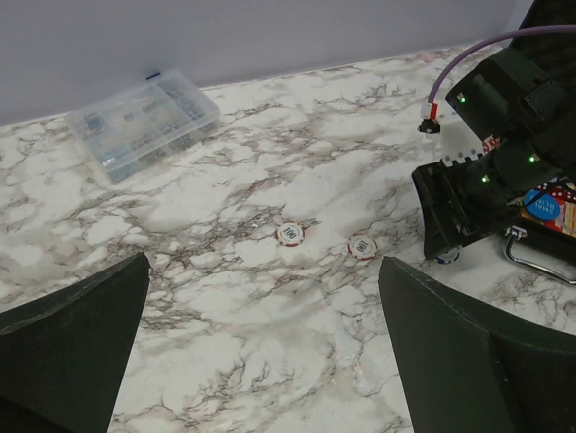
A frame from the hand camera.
direct distance the surface at (359,47)–the surface at (400,16):
4 in.
estimated 3D distance, the surface at (186,208) to the surface at (234,170):
4 in.
the surface at (359,47) depth (from camera):
30 in.
dist the surface at (108,365) to the surface at (475,24):
37 in.
distant one of the surface at (400,16), the surface at (186,208):
The surface at (400,16).
the surface at (42,275) z distance from camera:
19 in.
